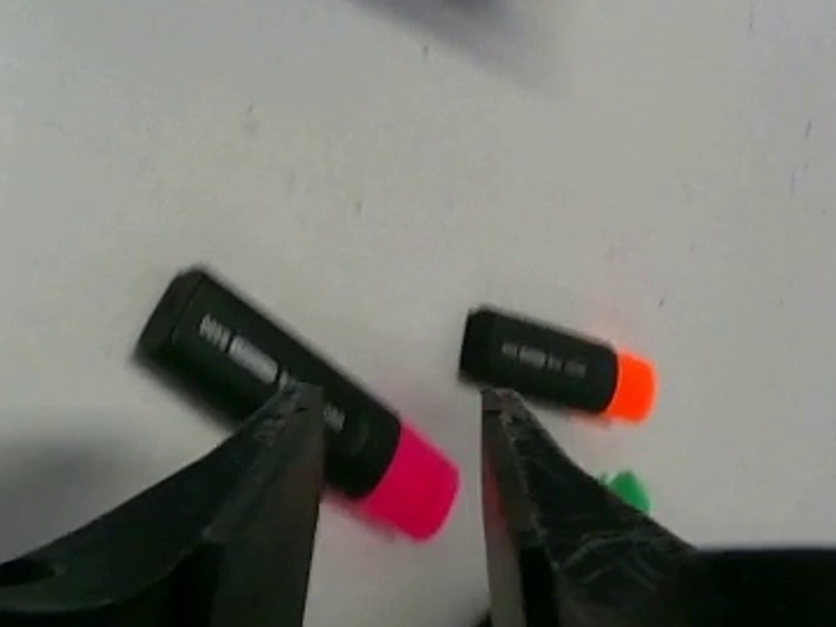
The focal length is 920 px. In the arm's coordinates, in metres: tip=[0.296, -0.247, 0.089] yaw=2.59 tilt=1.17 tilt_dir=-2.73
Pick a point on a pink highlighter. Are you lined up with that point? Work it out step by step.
Pink highlighter: at (241, 350)
Spot straight below the gripper: (123, 380)
Error right in the picture ≈ 0.022 m
Error up in the picture ≈ 0.005 m
Picture right, in the arm's axes = (cos(yaw), sin(yaw)) = (cos(2.59), sin(2.59)) = (-0.852, 0.524)
Picture up, in the arm's axes = (-sin(yaw), cos(yaw)) = (-0.524, -0.852)
Move = error right · picture right + error up · picture up = 0.022 · (-0.852, 0.524) + 0.005 · (-0.524, -0.852) = (-0.021, 0.007) m
Target = tip + move = (0.296, -0.247) + (-0.021, 0.007) = (0.275, -0.240) m
Distance to move = √((-0.021)² + 0.007²) = 0.022 m
Lined up (within 0.02 m)? 0.022 ≥ 0.02, so no
